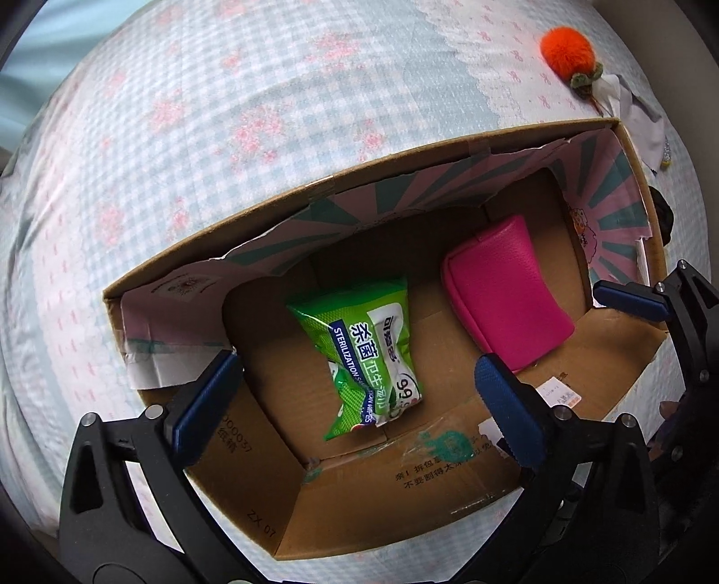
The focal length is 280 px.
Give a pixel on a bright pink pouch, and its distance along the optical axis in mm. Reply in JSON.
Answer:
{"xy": [508, 301], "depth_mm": 152}

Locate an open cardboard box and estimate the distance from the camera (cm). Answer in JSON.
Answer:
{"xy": [316, 188], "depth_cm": 9.1}

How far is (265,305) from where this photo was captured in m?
0.179

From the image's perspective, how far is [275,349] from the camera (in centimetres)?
18.1

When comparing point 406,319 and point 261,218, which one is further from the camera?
point 406,319

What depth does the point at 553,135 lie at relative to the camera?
102mm

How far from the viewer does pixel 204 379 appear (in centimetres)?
8.2

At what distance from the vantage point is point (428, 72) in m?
0.191

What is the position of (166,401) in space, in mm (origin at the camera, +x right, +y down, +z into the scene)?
(-92, 60, 97)

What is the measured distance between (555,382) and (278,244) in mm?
193

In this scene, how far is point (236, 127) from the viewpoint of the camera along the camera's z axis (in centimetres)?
18.5

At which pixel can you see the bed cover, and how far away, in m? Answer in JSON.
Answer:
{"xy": [225, 112], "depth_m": 0.184}

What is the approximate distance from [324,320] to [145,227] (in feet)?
0.595

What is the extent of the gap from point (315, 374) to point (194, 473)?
10.9 cm

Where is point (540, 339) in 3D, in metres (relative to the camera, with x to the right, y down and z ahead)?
(0.119, 0.043, 0.152)

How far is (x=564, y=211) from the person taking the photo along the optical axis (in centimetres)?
19.2

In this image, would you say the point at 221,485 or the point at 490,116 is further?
the point at 490,116

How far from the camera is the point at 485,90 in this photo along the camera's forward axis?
0.634 feet

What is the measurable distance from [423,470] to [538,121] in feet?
1.002

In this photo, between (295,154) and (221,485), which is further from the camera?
(295,154)
